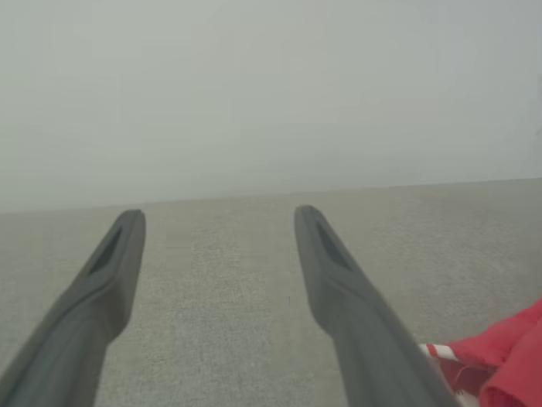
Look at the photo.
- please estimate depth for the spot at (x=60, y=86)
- Around 49.1 cm.
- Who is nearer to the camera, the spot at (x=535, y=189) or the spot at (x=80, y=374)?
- Going with the spot at (x=80, y=374).
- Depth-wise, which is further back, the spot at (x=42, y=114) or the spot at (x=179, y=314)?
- The spot at (x=42, y=114), it's more distant.
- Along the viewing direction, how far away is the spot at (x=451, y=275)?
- Approximately 33.7 cm.
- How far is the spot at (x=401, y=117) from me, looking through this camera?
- Estimated at 66.8 cm.
